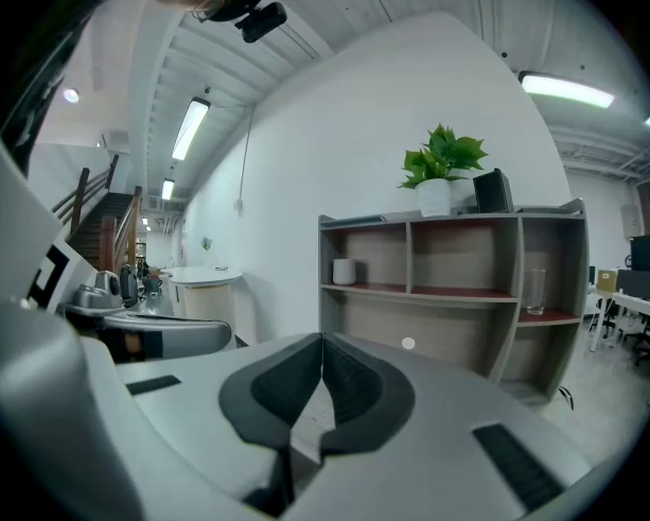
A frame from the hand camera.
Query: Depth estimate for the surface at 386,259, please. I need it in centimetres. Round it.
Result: 59
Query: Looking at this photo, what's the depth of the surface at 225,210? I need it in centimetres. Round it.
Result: 155
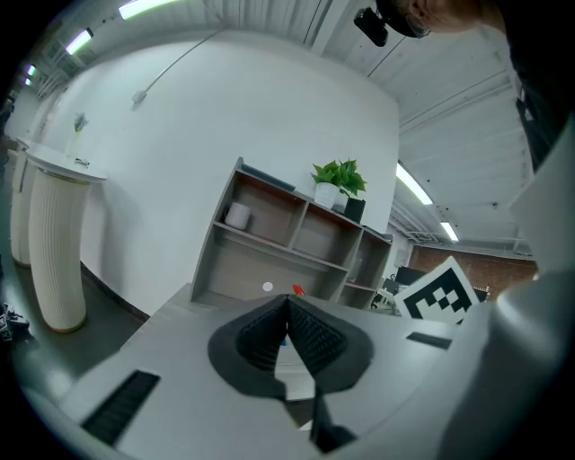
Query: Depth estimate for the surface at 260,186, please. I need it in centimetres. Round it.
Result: 56
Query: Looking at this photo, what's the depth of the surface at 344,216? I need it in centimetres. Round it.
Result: 62
